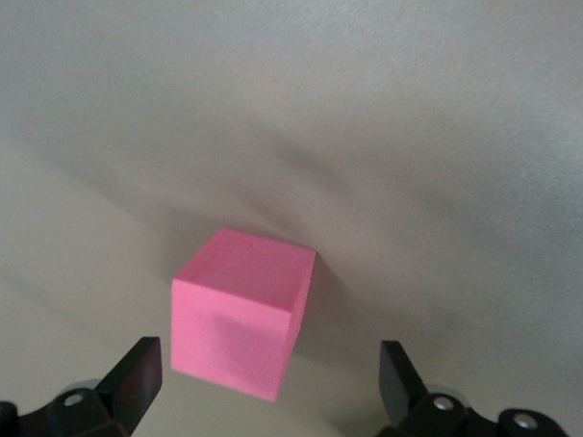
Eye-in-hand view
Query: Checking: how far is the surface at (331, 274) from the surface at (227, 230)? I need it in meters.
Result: 0.068 m
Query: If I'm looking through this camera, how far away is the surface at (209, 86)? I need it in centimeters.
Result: 19.6 cm
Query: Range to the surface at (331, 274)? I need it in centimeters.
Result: 22.1 cm
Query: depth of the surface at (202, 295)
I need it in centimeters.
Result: 17.6 cm
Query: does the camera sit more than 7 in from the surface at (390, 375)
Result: nope
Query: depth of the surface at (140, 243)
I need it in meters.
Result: 0.247 m
